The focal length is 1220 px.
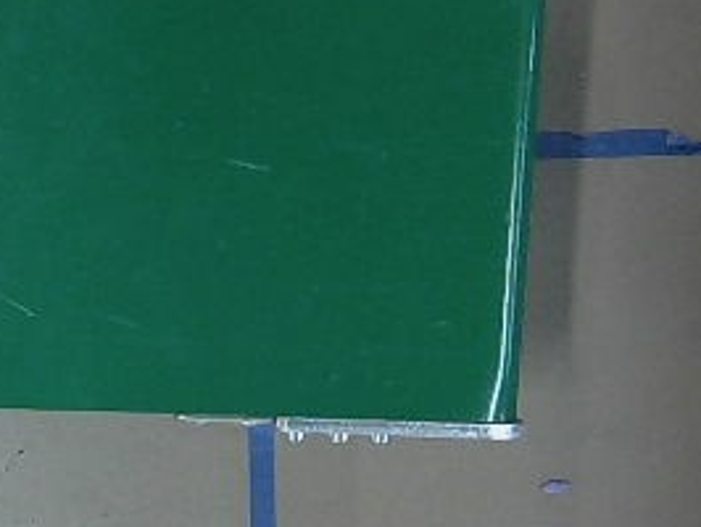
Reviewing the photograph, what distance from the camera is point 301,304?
395 mm

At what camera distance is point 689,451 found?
48.9 centimetres

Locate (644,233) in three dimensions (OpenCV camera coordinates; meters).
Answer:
(0.111, -0.011, 0.480)

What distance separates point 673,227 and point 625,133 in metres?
0.041

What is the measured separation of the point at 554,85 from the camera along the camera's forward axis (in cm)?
47.1

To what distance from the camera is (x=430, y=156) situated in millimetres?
397

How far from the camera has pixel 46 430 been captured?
45.5 centimetres

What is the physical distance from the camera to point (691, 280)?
1.586 feet

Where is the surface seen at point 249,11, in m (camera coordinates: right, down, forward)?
(-0.032, -0.078, 0.385)

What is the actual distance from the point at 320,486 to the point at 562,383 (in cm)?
10.2

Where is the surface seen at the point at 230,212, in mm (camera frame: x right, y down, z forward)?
(-38, -16, 390)

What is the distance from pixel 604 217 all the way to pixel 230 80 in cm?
16.6

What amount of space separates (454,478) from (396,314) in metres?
0.107

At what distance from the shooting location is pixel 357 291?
1.302ft

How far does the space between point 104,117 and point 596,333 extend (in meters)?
0.211

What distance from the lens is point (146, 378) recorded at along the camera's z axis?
1.277ft

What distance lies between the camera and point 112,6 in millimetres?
380

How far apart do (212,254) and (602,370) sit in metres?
0.174
